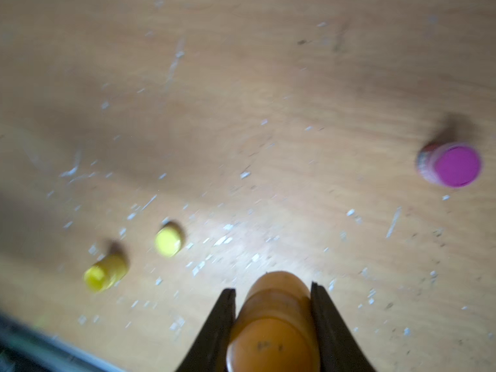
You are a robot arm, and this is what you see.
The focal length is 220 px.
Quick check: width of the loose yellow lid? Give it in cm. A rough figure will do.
Best guess: 4 cm.

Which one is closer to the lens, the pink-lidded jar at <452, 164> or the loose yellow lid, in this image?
Going with the pink-lidded jar.

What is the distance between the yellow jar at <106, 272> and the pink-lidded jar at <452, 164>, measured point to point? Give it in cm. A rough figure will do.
37 cm or so.

